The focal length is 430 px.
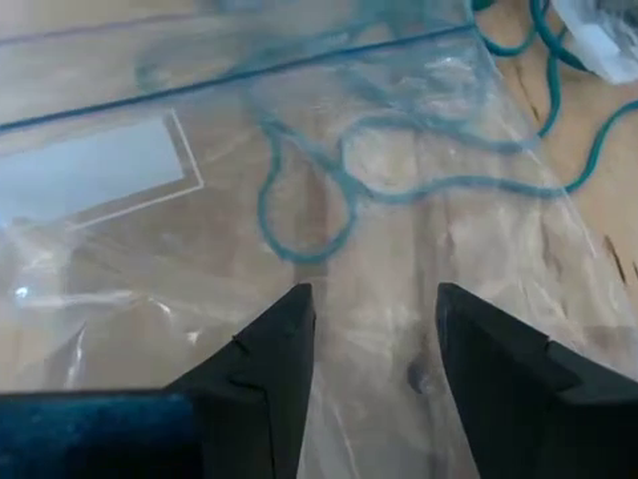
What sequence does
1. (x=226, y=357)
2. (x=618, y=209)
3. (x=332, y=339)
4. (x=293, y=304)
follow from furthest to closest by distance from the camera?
1. (x=618, y=209)
2. (x=332, y=339)
3. (x=293, y=304)
4. (x=226, y=357)

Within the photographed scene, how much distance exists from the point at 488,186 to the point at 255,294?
0.079 meters

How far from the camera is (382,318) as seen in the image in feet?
0.385

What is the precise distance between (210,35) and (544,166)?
0.397ft

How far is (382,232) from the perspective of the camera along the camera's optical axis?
12.6cm

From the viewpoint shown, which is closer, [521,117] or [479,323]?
[479,323]

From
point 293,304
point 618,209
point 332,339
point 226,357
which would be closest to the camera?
point 226,357

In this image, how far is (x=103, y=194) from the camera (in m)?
0.125

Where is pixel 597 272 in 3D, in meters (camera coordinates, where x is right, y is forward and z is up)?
(0.085, 0.126, -0.010)

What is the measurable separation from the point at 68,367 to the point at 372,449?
0.253 feet

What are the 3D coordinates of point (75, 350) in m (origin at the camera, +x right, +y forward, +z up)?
(-0.060, 0.110, -0.027)

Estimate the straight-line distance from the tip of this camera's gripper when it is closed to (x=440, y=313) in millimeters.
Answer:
14

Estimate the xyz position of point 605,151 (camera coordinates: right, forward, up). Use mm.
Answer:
(99, 143, 30)

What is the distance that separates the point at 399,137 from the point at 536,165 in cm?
4.7

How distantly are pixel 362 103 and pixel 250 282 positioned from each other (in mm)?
70

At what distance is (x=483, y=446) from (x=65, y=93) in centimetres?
14.9

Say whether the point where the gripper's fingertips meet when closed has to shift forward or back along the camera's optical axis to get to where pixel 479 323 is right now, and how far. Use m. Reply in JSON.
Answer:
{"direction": "back", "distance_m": 0.027}

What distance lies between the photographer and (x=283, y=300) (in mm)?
94

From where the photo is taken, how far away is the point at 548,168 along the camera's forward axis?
13.9cm

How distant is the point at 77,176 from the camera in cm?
12.7

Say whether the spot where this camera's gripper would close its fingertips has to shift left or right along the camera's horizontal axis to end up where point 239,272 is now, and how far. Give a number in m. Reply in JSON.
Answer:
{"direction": "left", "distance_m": 0.038}

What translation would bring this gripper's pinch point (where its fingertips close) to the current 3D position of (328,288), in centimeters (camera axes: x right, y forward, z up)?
(-1.3, 1.1, 0.5)

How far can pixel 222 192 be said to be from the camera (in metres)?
0.128

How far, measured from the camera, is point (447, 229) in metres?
0.128

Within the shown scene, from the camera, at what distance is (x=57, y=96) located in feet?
0.447

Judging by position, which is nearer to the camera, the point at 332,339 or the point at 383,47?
the point at 332,339
